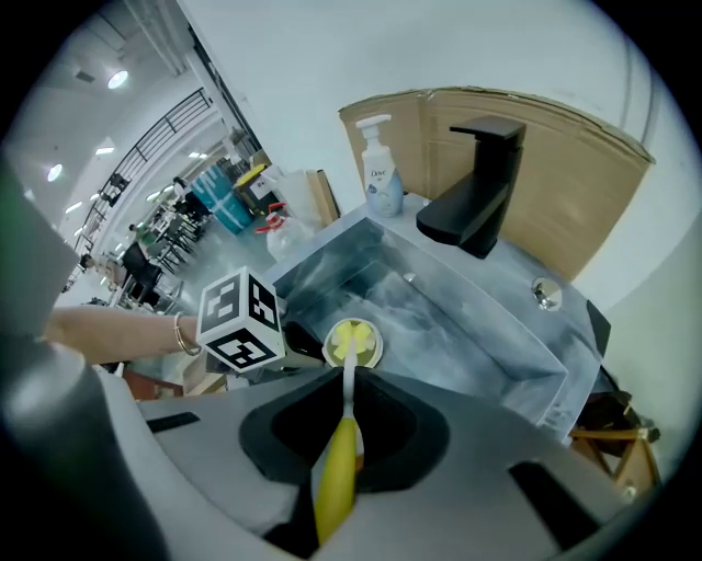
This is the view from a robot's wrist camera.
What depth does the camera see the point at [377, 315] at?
around 0.347 m

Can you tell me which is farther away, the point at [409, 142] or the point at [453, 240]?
the point at [409, 142]

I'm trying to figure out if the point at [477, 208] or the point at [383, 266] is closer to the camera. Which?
the point at [477, 208]

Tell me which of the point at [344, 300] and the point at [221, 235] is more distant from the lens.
the point at [221, 235]

